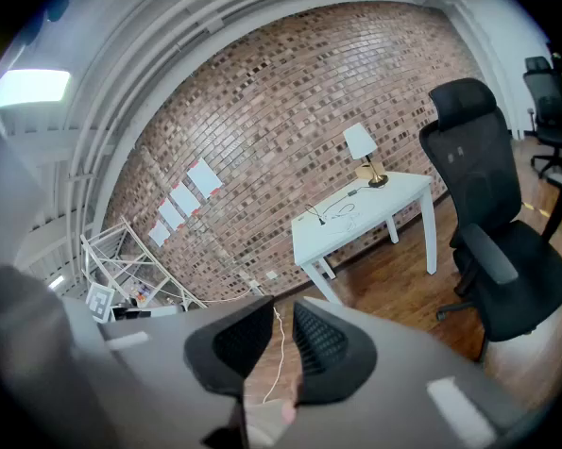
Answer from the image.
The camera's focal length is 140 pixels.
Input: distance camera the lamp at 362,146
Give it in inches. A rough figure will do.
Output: 26 in.
